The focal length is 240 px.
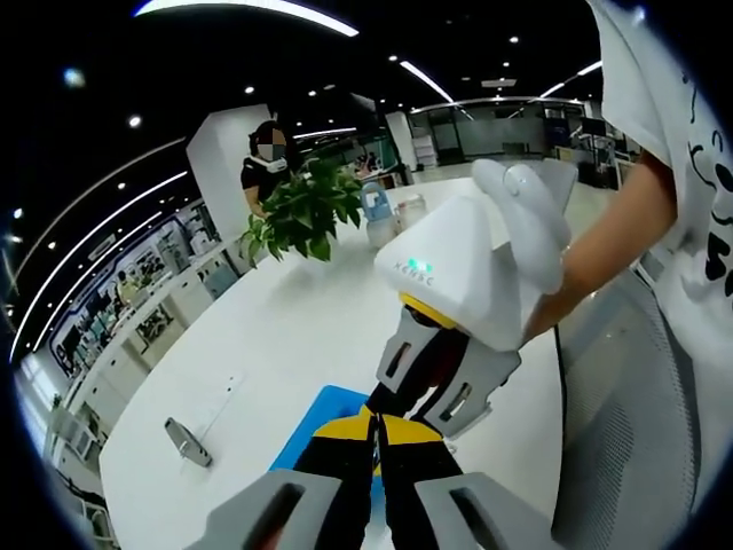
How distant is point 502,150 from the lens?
454.3 cm

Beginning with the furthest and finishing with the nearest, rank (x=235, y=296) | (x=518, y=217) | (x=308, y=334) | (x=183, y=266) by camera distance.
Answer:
1. (x=183, y=266)
2. (x=235, y=296)
3. (x=308, y=334)
4. (x=518, y=217)

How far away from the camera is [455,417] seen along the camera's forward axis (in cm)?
12.3

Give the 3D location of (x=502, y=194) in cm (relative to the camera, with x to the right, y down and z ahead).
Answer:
(4.5, -3.7, 7.3)

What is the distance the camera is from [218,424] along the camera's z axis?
34.6 centimetres

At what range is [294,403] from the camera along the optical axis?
14.16 inches

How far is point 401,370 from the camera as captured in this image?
0.156 metres

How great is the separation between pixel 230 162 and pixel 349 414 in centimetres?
290.1

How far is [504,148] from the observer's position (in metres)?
4.469

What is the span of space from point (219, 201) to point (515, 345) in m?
3.285

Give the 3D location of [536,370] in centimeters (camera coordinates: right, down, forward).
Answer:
(22.5, 10.7, 27.8)

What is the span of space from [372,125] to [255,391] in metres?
2.133

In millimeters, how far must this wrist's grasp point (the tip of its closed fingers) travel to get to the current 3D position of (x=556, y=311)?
125

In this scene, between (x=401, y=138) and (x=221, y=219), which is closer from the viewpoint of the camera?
(x=221, y=219)

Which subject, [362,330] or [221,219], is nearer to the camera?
[362,330]

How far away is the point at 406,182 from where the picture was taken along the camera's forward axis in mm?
1957

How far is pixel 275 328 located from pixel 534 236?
598mm

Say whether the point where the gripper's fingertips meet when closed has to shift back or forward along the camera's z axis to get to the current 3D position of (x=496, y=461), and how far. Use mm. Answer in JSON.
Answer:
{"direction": "forward", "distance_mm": 89}

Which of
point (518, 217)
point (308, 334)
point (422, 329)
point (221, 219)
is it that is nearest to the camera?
point (518, 217)

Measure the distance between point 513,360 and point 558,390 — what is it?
23.3 cm

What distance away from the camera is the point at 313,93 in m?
2.684

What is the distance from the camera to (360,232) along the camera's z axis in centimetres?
96.4

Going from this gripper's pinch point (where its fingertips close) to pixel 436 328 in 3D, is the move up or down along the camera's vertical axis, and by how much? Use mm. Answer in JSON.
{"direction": "up", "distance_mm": 38}

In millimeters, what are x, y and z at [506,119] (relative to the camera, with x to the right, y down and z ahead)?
(3027, -4160, 3960)

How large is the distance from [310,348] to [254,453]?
238 mm

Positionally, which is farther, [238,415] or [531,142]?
[531,142]

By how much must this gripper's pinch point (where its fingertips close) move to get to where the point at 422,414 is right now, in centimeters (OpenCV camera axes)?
(2.4, 1.7, 2.3)
